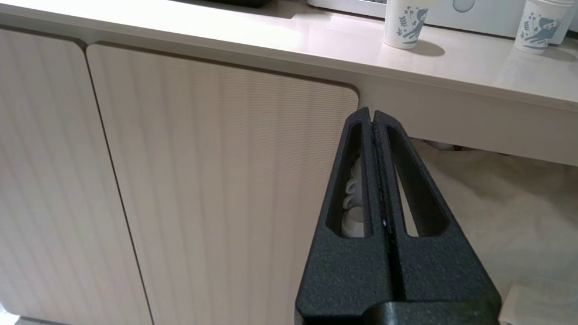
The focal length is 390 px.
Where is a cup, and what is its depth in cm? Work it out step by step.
Position in the image: (550, 1)
Endpoints: (521, 16), (558, 25)
Apparent size = √((558 − 521)² + (25 − 16)²) = 38 px
Actual size ≈ 6.1 cm
Distance = focal length × actual size ÷ apparent size = 390 × 6.1 ÷ 38 = 62.6 cm
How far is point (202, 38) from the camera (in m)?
0.531
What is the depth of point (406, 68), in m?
0.535
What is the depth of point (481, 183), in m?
0.829
